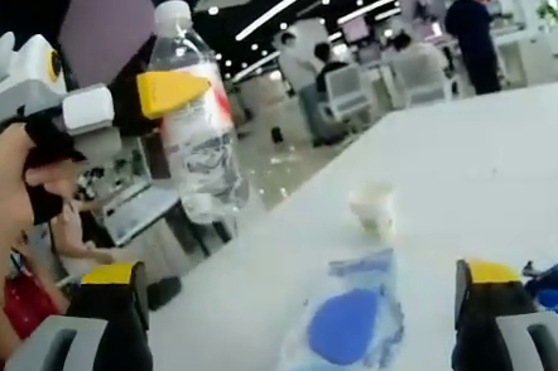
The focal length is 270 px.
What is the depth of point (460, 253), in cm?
28.5
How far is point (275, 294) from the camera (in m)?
0.358
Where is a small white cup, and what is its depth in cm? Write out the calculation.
Position in the image: (373, 200)
Edge pixels: (352, 210), (393, 210)
Size in the image = 393 - 352 = 41 px
Real size ≈ 6.0 cm
Distance = focal length * real size / size in the image = 270 * 6.0 / 41 = 39.5 cm
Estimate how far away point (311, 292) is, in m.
0.340
